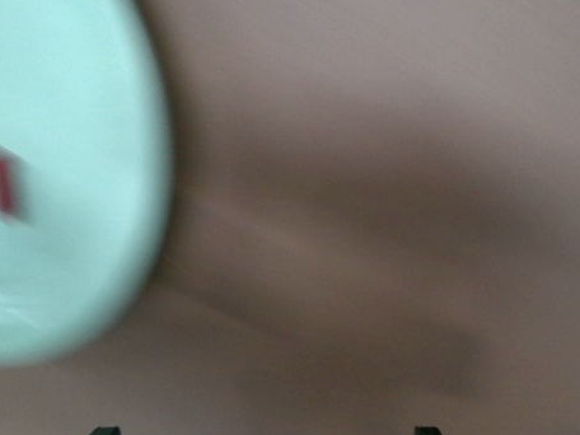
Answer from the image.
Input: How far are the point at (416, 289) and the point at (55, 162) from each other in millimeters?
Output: The distance from the point at (416, 289) to the point at (55, 162) is 151 millimetres.
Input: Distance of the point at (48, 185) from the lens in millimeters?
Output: The point at (48, 185) has a depth from the camera of 202 millimetres.
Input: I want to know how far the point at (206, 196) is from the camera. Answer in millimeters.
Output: Measured from the camera, the point at (206, 196) is 197 millimetres away.
